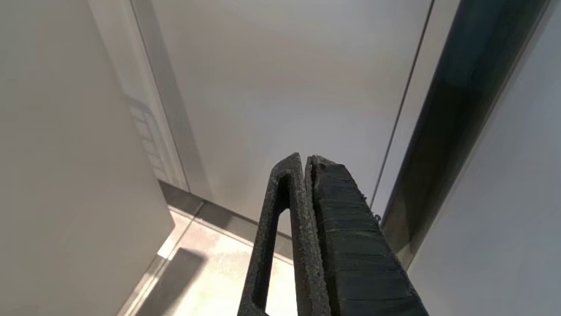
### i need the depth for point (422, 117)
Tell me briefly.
I'd say 0.446 m.

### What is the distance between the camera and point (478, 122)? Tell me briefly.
Looks like 0.342 m.

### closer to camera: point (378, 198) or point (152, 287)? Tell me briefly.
It's point (378, 198).

